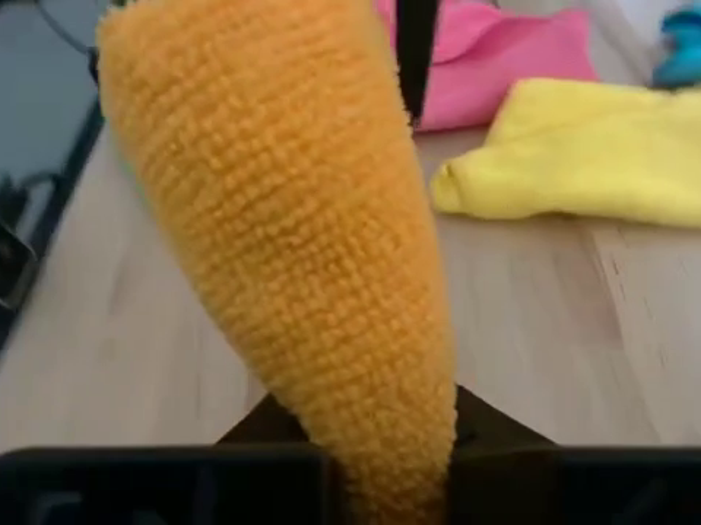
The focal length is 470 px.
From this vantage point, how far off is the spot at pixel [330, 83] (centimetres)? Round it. about 5 centimetres
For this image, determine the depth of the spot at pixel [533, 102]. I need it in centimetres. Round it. about 30 centimetres
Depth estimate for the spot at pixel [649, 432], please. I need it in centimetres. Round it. about 22 centimetres
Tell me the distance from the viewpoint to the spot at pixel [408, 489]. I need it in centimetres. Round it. about 6 centimetres
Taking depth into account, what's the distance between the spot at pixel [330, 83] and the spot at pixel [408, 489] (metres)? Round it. about 0.05 metres
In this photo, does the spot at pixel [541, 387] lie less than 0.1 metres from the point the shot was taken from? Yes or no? no
